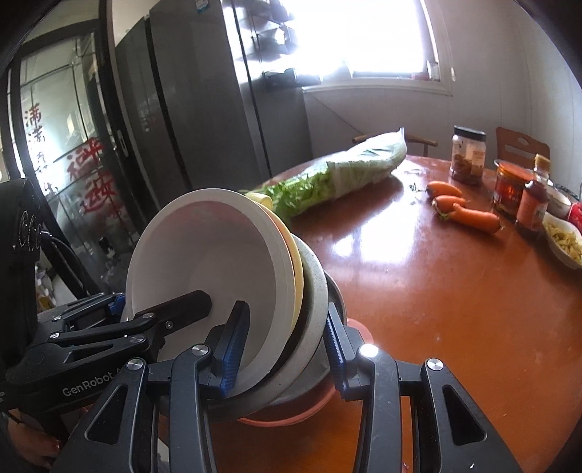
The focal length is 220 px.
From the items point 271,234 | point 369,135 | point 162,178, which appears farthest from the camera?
point 162,178

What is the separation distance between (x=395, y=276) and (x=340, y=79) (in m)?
1.344

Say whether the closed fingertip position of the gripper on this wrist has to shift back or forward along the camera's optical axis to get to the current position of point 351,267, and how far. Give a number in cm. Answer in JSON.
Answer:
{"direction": "forward", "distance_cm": 14.3}

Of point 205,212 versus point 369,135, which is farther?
point 369,135

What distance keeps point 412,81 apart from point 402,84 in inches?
2.68

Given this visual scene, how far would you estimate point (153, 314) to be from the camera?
4.09 inches

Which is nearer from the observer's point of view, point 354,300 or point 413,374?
point 413,374

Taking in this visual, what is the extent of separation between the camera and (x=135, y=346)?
0.073 m

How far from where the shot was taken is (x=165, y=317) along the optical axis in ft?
0.363

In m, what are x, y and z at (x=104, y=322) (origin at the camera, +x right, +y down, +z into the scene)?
(-0.143, 0.057, 0.126)

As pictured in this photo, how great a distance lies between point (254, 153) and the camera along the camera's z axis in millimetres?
840

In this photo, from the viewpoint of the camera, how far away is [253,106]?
2.523ft

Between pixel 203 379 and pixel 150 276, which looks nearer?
pixel 203 379

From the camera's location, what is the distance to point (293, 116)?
1076 mm

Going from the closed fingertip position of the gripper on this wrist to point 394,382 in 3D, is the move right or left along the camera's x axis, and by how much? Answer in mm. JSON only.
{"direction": "right", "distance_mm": 34}

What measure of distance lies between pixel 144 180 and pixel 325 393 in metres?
1.654

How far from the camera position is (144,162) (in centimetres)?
119.1

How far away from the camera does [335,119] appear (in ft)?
3.913

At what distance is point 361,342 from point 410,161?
2.167 feet

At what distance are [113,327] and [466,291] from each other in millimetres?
323

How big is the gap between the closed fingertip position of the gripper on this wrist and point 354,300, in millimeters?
126

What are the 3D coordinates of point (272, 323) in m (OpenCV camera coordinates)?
(-0.006, 0.030, 0.088)

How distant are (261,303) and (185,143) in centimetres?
109.7

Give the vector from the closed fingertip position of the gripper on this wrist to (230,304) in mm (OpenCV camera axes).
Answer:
(-38, -1, 11)

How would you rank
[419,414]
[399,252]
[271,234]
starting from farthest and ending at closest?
[399,252]
[271,234]
[419,414]

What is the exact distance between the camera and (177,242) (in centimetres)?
13.2

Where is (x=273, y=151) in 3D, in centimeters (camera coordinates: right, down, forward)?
(-6.4, -44.8, 96.1)
